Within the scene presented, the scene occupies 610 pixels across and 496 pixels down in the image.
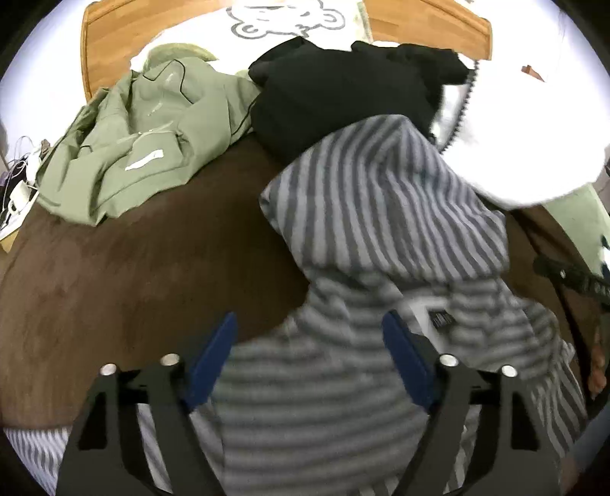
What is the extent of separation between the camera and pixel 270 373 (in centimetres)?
14.4

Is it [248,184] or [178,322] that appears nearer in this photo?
[178,322]

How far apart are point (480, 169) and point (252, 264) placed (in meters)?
0.362

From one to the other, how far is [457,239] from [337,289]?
147 millimetres

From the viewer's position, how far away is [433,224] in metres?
0.222

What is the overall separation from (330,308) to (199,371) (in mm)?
111

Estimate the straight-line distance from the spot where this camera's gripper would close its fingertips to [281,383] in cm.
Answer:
5.7

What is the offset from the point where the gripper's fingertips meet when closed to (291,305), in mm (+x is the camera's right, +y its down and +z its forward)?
(-12, 8, 57)

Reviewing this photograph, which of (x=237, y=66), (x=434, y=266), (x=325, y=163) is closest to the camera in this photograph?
(x=434, y=266)

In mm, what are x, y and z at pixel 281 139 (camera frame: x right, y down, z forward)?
(-30, -139, 263)

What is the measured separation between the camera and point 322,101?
0.238m

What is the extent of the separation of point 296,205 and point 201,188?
13.5 cm

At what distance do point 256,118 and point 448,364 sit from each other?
346 millimetres

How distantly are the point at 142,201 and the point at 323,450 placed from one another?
1.037ft

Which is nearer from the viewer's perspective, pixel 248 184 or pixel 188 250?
pixel 188 250

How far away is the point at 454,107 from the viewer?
0.254 m

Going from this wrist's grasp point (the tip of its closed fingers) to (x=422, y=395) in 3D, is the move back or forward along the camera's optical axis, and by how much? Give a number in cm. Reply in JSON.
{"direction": "back", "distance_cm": 6.7}

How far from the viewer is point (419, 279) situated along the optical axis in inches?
7.47

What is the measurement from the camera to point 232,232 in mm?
224

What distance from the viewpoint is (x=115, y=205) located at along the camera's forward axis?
222mm

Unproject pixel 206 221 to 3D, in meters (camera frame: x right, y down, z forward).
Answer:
(-0.104, -0.033, 0.229)

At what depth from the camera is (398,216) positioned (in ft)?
0.728

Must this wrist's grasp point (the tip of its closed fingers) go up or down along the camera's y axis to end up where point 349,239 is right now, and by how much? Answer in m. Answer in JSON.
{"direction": "up", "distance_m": 0.046}

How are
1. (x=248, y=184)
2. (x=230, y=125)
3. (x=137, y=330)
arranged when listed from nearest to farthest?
(x=137, y=330) < (x=248, y=184) < (x=230, y=125)

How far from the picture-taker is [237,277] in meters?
0.197

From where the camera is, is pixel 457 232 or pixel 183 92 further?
pixel 183 92

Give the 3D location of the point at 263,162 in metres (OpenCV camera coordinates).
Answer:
(-0.057, -0.120, 0.292)
